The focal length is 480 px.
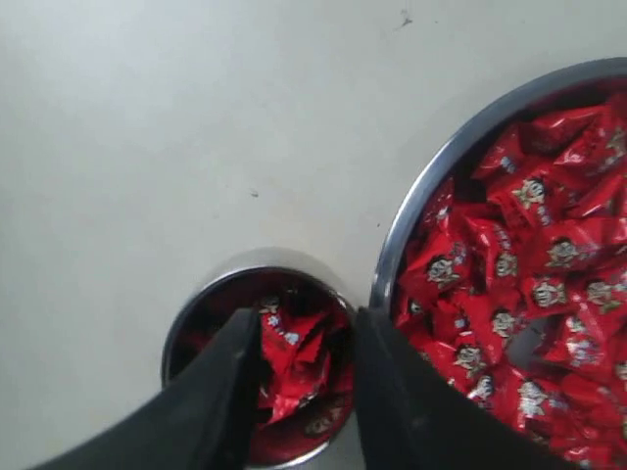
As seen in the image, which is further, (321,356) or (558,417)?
(558,417)

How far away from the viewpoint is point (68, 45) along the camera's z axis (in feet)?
0.770

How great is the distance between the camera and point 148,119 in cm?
23.5

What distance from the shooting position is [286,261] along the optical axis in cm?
23.3

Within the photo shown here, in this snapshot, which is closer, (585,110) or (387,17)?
(585,110)

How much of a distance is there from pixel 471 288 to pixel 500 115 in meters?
0.077

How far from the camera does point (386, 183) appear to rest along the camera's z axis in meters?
0.240

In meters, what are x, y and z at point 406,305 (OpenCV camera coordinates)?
(0.042, 0.041, 0.215)

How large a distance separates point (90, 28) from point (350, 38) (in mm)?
126

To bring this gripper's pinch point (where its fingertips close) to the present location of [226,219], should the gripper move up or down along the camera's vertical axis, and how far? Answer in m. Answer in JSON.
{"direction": "up", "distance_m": 0.029}

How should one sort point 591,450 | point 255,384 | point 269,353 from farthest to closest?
point 591,450 → point 269,353 → point 255,384

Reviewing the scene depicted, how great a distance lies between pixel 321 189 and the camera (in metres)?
0.238

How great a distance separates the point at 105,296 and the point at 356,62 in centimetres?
16.7

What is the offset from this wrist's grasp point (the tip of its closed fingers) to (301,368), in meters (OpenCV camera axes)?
(-0.003, 0.025, 0.059)

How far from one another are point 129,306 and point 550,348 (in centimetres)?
20.4

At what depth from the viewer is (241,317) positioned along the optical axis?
10.8 centimetres

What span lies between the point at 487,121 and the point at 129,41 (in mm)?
171

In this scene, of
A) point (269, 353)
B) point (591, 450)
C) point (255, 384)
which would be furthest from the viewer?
point (591, 450)

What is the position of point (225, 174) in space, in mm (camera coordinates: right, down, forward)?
(-42, -19, 236)

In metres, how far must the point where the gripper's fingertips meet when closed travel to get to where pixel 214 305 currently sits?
0.059

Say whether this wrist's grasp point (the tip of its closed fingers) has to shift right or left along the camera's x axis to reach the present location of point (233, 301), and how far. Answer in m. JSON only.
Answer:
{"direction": "left", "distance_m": 0.028}

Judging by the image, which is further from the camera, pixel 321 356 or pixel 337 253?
pixel 337 253

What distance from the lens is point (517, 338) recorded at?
0.242 m

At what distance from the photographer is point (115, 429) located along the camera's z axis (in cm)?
6.8

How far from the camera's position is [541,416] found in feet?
0.730

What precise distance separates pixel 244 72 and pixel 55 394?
178 millimetres

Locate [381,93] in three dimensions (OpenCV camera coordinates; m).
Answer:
(0.034, -0.060, 0.240)
